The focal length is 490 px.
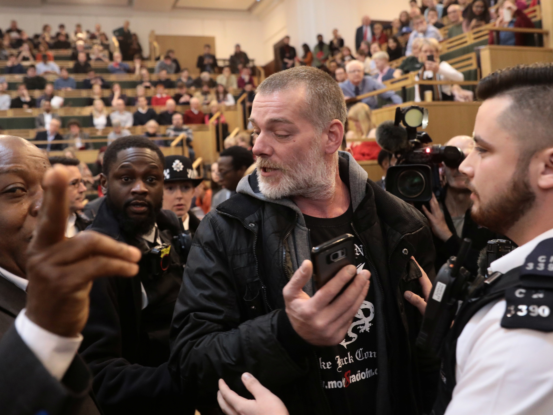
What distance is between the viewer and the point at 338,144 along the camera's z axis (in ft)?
5.62

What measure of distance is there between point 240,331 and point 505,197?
2.42ft

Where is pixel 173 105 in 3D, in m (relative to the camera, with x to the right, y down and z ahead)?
(-2.32, -2.31, 11.20)

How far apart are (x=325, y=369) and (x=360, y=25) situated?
13.8 meters

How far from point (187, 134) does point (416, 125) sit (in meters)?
8.20

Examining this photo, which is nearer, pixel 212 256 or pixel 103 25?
pixel 212 256

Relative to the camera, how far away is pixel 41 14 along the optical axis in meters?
16.2

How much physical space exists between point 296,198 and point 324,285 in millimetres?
543

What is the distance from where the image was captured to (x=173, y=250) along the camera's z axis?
237cm

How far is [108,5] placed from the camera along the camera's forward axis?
54.7ft

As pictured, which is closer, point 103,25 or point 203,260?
point 203,260

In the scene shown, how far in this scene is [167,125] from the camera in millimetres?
11173

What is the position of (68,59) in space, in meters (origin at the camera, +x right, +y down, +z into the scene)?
(-6.27, -4.45, 14.88)

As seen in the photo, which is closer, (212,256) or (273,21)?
(212,256)

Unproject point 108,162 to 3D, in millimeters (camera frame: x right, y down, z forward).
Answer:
(-844, -224, 2478)

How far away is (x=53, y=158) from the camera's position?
4319 millimetres

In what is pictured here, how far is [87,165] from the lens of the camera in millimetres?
9108

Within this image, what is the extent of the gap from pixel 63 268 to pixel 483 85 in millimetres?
1014

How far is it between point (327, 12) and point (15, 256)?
13849 mm

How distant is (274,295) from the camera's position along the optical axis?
1.46 m

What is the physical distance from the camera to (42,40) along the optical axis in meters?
14.7

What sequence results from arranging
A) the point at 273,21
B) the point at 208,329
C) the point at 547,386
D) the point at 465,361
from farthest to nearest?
the point at 273,21
the point at 208,329
the point at 465,361
the point at 547,386

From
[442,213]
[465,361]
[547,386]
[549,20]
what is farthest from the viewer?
[549,20]
